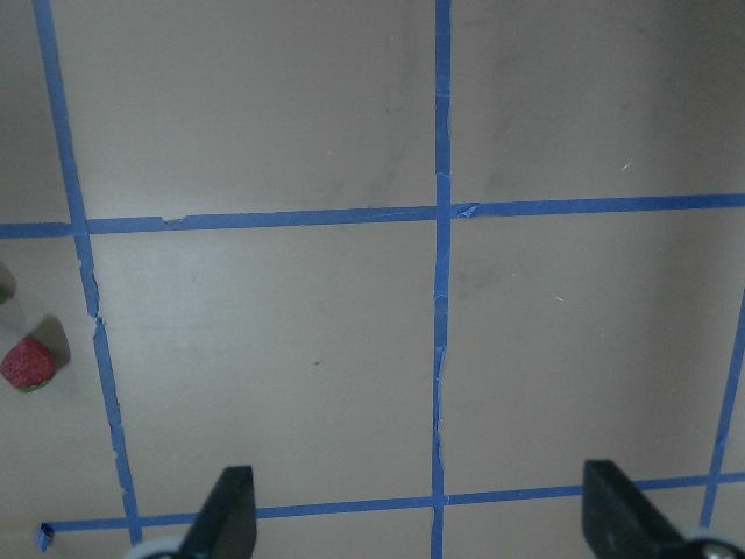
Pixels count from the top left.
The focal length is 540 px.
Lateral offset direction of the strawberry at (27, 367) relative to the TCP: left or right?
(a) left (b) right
(a) left

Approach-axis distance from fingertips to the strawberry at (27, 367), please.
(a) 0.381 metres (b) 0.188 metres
(b) 0.188 metres

